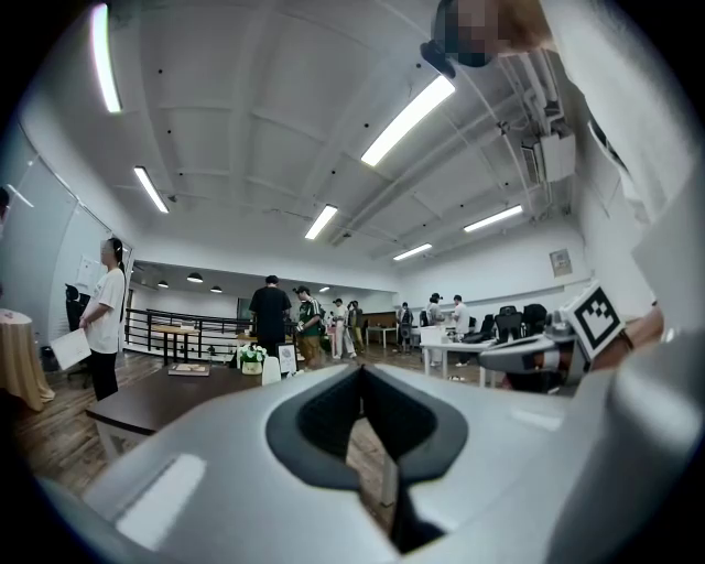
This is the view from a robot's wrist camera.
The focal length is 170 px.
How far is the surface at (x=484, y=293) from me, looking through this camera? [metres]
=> 3.70 meters
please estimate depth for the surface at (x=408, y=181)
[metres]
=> 2.67 meters
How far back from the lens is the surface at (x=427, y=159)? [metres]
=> 2.09 meters
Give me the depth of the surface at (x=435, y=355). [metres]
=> 3.30 meters
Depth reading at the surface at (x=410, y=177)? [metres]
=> 2.63 meters
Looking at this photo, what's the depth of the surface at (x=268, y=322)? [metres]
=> 2.19 meters
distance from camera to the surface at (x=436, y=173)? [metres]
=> 2.46 meters
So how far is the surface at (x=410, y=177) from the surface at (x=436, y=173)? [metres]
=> 0.48 meters
